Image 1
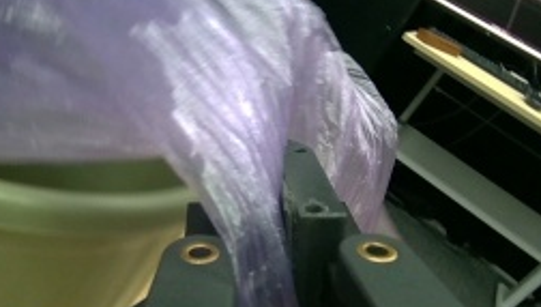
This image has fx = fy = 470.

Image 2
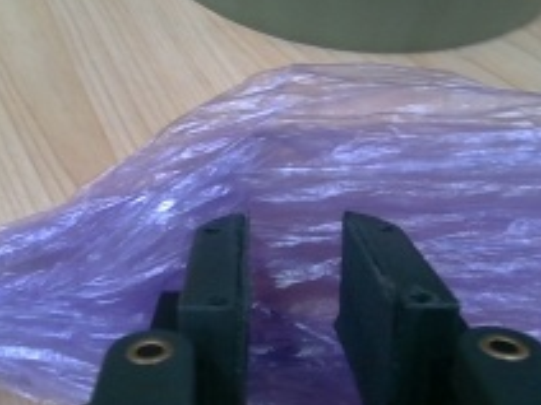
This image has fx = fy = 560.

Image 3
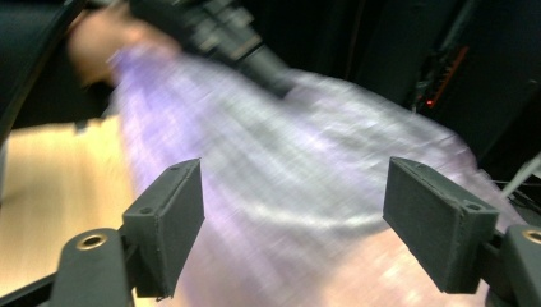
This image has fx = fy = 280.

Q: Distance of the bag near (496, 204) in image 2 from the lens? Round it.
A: 12 centimetres.
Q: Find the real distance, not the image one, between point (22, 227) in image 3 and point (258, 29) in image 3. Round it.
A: 132 centimetres.
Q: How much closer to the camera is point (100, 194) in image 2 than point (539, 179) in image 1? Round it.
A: 180 centimetres.
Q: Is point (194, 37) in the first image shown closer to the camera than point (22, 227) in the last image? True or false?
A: True.
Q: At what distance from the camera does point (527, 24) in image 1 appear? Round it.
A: 171 centimetres.
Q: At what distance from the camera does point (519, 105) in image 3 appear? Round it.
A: 133 centimetres.
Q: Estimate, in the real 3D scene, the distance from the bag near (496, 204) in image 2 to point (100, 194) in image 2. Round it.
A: 8 centimetres.
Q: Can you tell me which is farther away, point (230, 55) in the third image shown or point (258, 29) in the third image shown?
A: Point (258, 29) in the third image shown.
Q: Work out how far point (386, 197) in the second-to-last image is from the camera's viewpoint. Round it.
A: 12 centimetres.
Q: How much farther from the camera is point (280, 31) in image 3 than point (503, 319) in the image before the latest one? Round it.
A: 134 centimetres.
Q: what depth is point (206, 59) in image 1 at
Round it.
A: 12 centimetres.
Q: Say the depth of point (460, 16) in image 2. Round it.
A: 16 centimetres.
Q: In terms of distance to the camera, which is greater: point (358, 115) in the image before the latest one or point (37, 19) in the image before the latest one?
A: Point (37, 19) in the image before the latest one.
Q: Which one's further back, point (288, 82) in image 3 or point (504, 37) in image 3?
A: Point (504, 37) in image 3.
